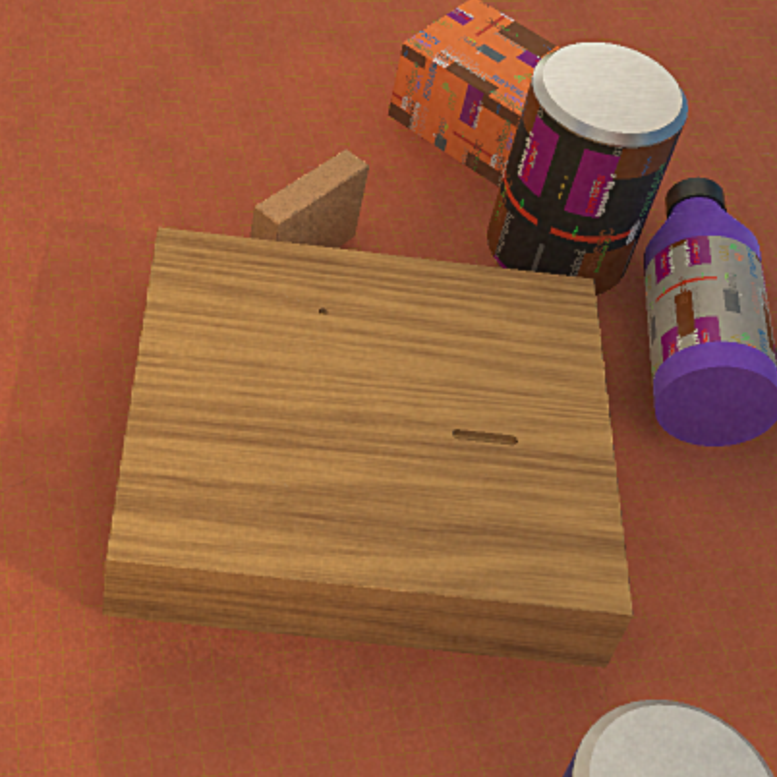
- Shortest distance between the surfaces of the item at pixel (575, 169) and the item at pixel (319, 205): 6.8 cm
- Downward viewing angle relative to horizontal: 49°
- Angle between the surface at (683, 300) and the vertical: 46°
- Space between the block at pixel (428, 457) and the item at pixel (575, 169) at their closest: 2.1 cm
